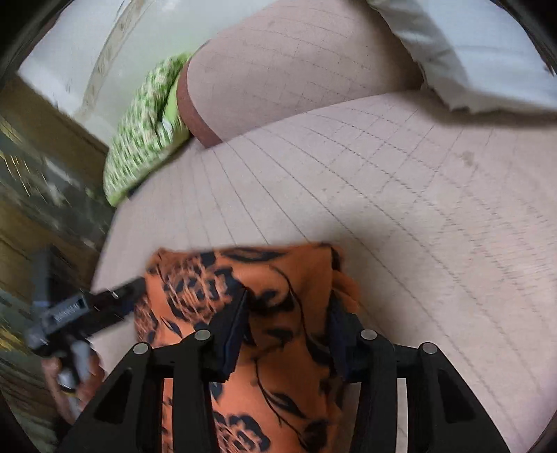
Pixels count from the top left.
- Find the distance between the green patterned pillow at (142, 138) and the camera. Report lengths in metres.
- 0.393 metres
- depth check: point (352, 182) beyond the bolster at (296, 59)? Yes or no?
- no
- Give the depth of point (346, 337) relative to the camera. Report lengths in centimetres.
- 7.6 centimetres
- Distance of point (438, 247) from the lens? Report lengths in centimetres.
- 12.7 centimetres
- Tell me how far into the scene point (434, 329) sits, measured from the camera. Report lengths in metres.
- 0.106 metres
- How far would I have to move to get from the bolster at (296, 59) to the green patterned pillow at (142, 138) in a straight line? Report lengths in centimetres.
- 38.4 centimetres
